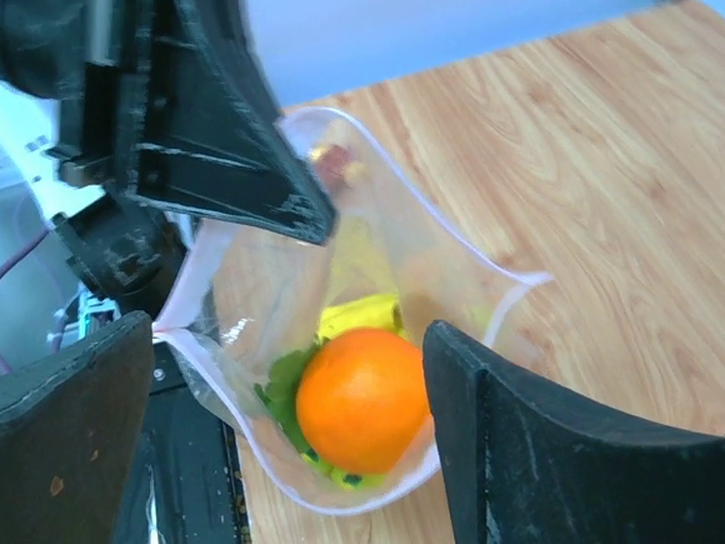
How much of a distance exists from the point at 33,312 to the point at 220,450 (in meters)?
0.268

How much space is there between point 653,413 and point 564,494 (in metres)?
0.433

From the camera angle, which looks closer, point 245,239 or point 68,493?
point 68,493

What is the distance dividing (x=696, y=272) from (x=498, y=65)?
1.162 feet

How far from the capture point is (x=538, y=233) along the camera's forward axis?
0.551 metres

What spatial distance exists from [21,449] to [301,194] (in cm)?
14.3

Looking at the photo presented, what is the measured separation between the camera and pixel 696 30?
71.7 cm

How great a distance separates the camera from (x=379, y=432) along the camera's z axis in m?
0.282

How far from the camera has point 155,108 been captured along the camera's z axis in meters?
0.189

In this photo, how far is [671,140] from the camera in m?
0.609

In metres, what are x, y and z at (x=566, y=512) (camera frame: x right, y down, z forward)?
(0.024, 0.029, 0.067)

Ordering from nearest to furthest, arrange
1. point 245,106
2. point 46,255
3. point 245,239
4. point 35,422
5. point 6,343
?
1. point 35,422
2. point 245,106
3. point 245,239
4. point 6,343
5. point 46,255

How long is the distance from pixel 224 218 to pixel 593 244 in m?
0.429

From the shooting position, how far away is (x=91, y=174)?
18.8cm

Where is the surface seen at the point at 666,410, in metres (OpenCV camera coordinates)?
(0.236, 0.108, 0.444)

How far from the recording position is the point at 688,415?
44.0 centimetres

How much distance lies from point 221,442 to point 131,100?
337 mm

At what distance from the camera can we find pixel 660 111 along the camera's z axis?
63.6cm

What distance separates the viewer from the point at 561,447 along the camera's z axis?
69mm

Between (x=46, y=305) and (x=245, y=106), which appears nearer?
(x=245, y=106)

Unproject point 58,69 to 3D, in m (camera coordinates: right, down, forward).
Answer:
(-0.104, -0.069, 0.171)

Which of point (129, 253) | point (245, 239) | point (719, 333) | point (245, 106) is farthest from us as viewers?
point (719, 333)
